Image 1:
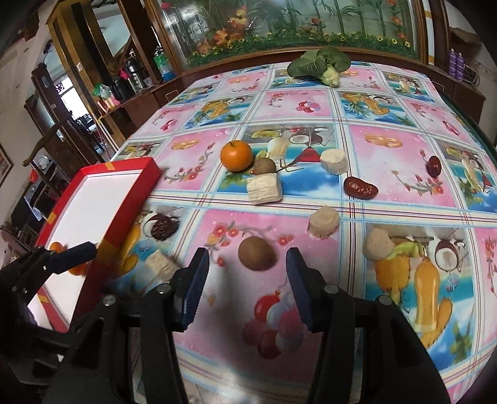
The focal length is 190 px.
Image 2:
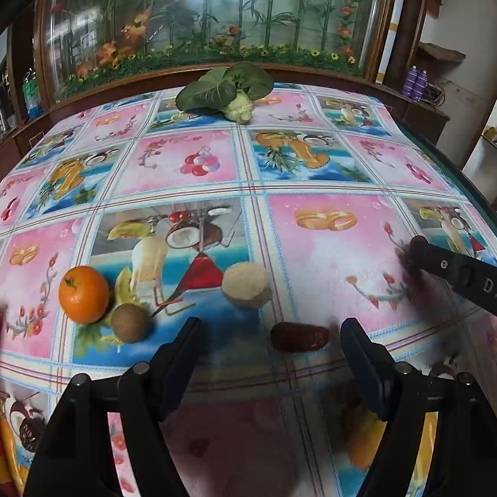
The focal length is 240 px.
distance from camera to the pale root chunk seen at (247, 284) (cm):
12
